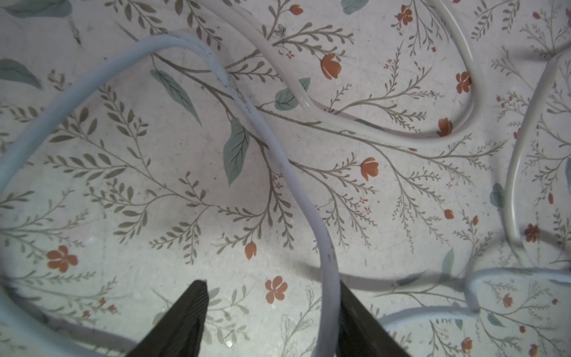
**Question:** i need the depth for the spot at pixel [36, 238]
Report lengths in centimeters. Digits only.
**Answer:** 11.2

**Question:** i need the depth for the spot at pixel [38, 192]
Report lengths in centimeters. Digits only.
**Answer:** 11.2

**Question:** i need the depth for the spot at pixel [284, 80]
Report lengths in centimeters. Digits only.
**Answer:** 13.3

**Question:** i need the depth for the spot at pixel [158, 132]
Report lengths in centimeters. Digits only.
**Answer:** 12.1

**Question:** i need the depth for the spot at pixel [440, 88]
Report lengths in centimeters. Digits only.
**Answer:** 15.2

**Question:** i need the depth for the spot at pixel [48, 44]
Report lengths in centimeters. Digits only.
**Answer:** 11.3

